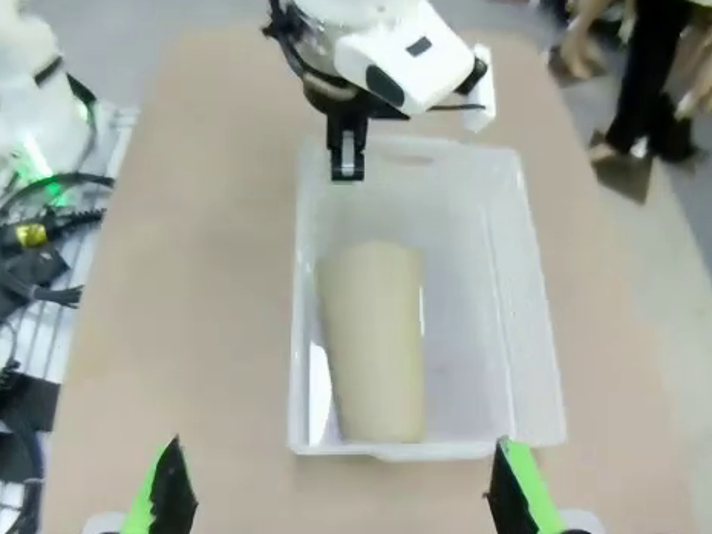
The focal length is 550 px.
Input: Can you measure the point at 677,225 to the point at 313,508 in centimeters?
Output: Approx. 188.7cm.
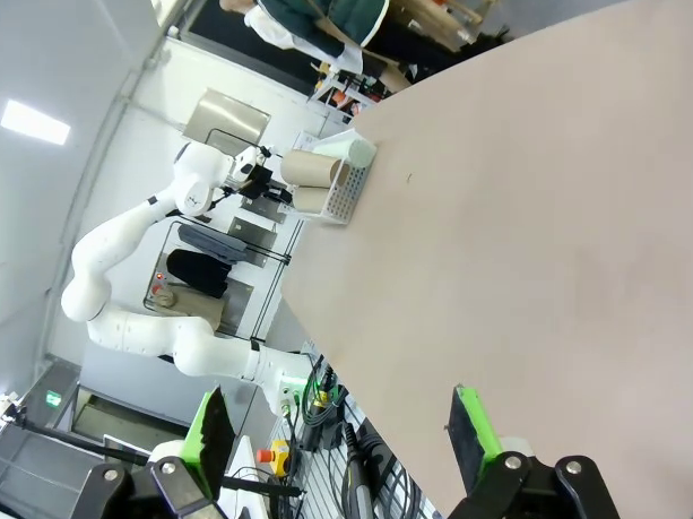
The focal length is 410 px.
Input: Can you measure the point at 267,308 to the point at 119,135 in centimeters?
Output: Approx. 245.8cm.
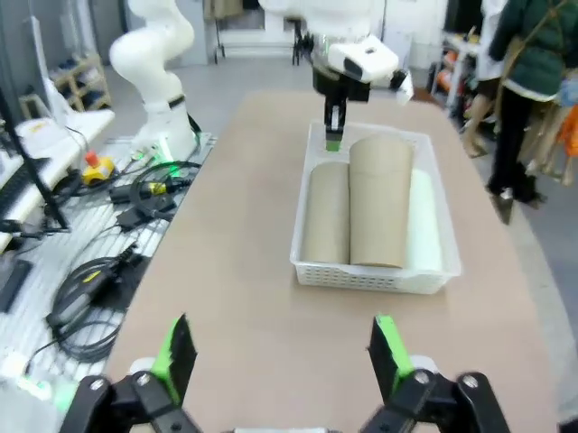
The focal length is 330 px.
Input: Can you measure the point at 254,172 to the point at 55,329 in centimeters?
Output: Approx. 49.1cm.
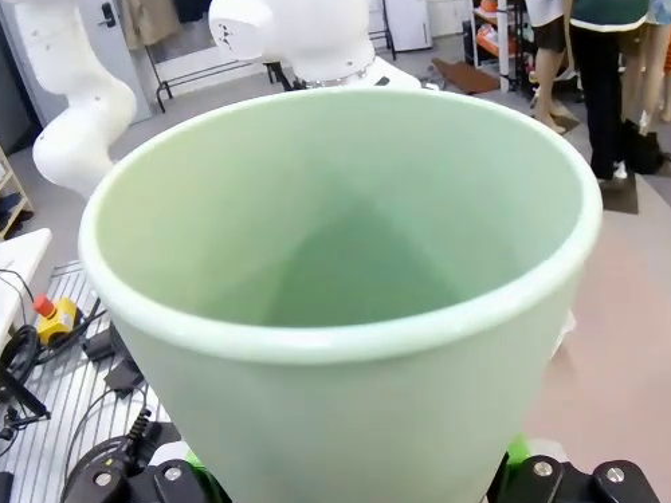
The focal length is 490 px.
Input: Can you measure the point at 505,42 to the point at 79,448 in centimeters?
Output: Approx. 293.0cm.
